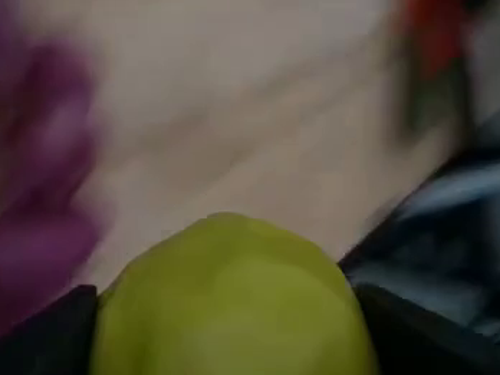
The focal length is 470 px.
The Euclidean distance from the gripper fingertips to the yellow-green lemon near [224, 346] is 2.9 centimetres.
